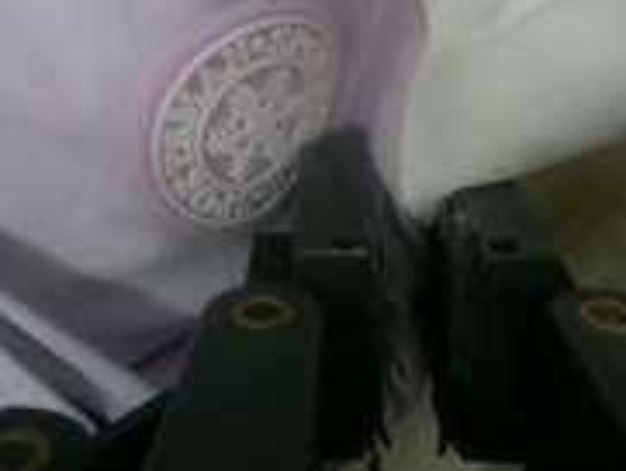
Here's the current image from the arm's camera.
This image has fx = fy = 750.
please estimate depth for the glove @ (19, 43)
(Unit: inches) around 3.0 in
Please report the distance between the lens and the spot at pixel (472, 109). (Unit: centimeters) around 9.0 cm
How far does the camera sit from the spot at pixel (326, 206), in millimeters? around 85 mm
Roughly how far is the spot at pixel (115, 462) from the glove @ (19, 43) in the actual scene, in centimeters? around 4.3 cm
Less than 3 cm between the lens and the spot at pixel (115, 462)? no
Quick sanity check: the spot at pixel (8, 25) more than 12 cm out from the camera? no
